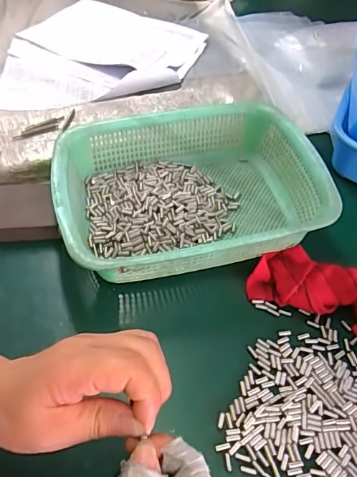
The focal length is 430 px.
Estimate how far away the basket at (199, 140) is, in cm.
50.4
